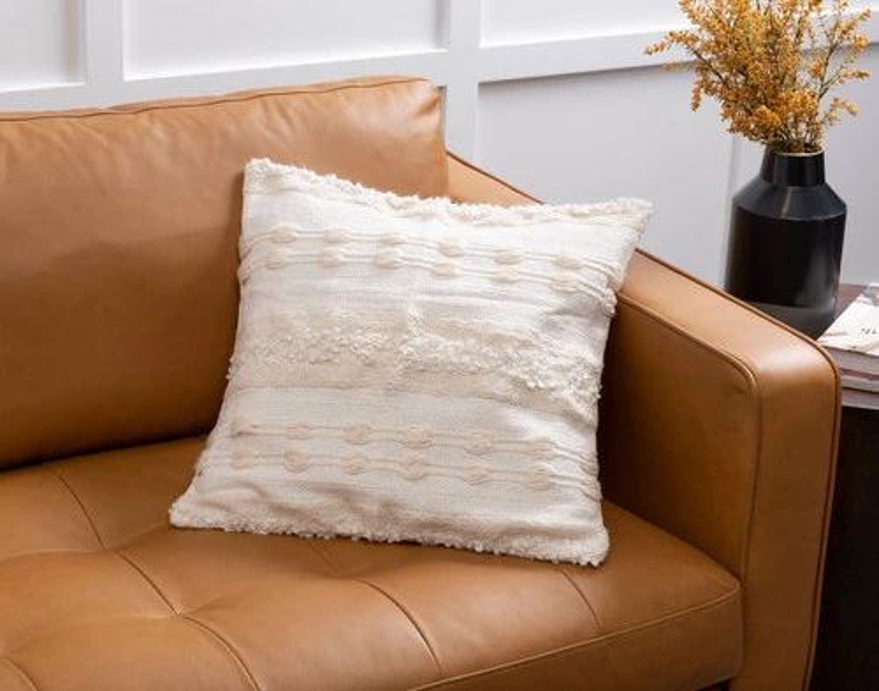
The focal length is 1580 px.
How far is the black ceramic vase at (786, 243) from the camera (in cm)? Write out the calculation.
Endpoints: (821, 151), (801, 332)
Physical span ≈ 26.5 cm
Apparent span = √((821 − 801)² + (332 − 151)²) = 182 px
Distance from the camera = focal length × physical span / apparent span = 1580 × 26.5 / 182 = 230.1 cm
